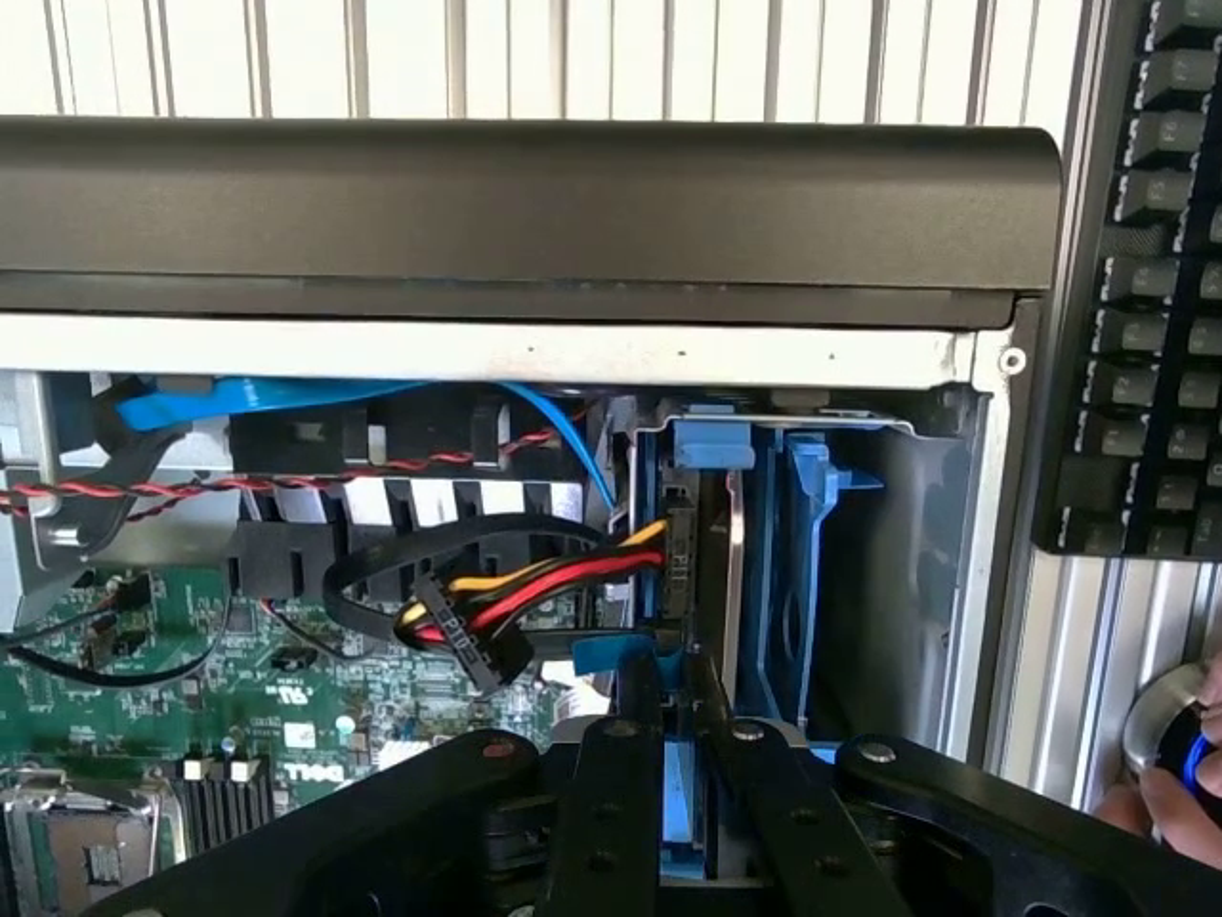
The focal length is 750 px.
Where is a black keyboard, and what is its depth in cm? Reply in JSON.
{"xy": [1135, 472], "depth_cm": 28.4}
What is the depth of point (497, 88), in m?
0.298
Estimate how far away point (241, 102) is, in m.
0.301
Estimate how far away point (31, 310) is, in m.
0.147
